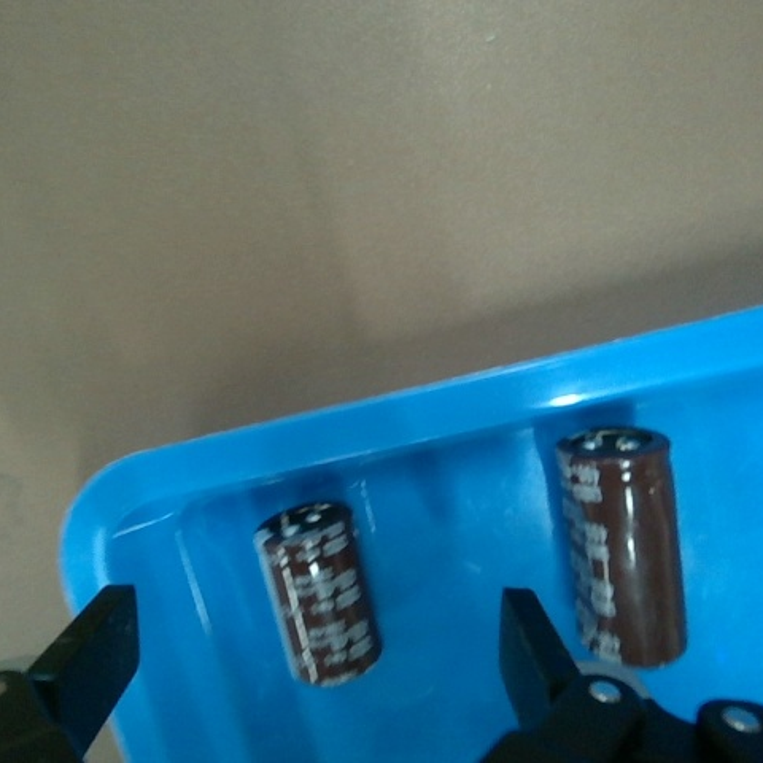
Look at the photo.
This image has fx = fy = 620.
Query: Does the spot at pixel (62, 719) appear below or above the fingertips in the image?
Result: below
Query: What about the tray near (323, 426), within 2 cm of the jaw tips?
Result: no
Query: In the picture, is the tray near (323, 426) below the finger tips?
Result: no
